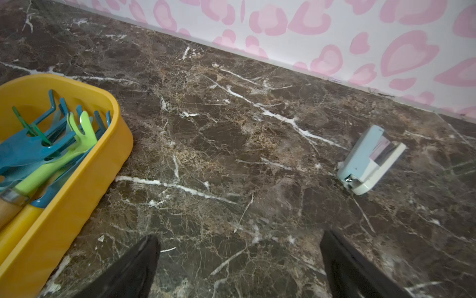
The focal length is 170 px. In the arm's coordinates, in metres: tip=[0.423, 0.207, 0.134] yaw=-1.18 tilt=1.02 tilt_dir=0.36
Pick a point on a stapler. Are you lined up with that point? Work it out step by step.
Stapler: pixel (374, 154)
Where the gripper would land if lowered straight down: (236, 253)
Gap right in the image ~ 0.194 m
Gap up in the image ~ 0.113 m
Image right, in the arm's axes = (cos(yaw), sin(yaw)) = (cos(-1.18), sin(-1.18)) = (0.381, -0.925)
Image up, in the arm's axes = (-sin(yaw), cos(yaw)) = (0.925, 0.381)
Move = gap right * image right + gap up * image up = 0.194 * (0.381, -0.925) + 0.113 * (0.925, 0.381) = (0.178, -0.136) m
Goal = tip + move = (0.423, 0.207) + (0.178, -0.136) = (0.601, 0.071) m
Distance to move = sqrt(0.178**2 + (-0.136)**2) = 0.224 m
Lined up (within 0.02 m)? 0.224 >= 0.02, so no
